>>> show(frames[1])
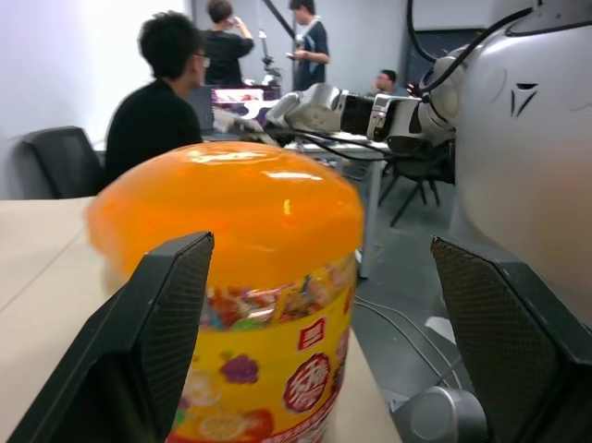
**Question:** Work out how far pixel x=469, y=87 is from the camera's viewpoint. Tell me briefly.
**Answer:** About 28.6 centimeters.

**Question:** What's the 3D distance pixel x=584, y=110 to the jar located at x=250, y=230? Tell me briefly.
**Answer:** The distance is about 18.9 centimeters.

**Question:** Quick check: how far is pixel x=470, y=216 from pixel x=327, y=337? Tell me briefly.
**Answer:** Just about 18.4 centimeters.

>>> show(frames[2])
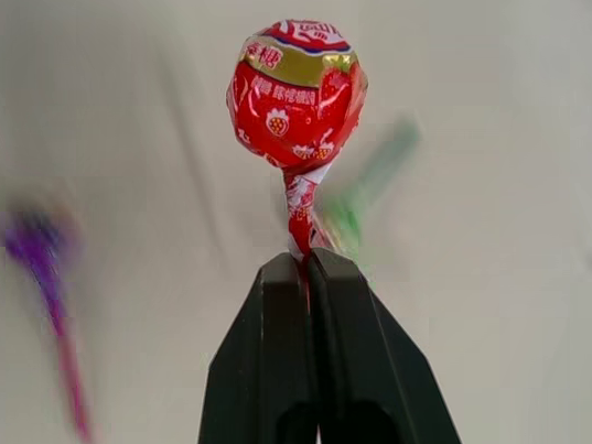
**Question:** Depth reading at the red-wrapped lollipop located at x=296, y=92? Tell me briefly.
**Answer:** Roughly 8.4 centimeters from the viewpoint.

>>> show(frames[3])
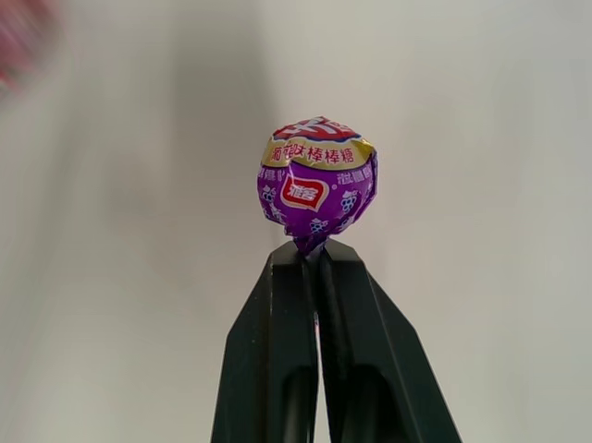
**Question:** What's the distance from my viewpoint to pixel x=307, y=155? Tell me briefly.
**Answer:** Its depth is about 8.3 centimeters.

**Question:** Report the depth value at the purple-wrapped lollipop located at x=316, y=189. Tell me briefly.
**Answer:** 8.1 centimeters or so.

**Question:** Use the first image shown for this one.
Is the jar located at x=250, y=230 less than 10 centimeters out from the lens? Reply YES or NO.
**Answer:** NO

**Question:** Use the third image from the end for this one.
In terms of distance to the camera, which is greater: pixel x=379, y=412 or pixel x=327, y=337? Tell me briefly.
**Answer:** Pixel x=379, y=412, I'd say.

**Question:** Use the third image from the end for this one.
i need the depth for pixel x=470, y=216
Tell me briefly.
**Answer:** Close to 29.1 centimeters.

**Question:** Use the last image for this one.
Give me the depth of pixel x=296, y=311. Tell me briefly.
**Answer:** 6.7 centimeters from the camera.

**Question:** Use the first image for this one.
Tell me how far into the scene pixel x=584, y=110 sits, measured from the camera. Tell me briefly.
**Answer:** Depth: 18.9 centimeters.

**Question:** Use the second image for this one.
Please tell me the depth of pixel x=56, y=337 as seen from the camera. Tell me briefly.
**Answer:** I'd estimate 15.3 centimeters.

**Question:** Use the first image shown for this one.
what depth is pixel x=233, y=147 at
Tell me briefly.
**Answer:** Approximately 19.0 centimeters.

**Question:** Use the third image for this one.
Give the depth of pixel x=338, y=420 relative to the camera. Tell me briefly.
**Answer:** Around 6.5 centimeters.

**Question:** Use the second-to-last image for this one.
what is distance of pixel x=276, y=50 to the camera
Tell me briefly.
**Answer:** I'd estimate 8.5 centimeters.

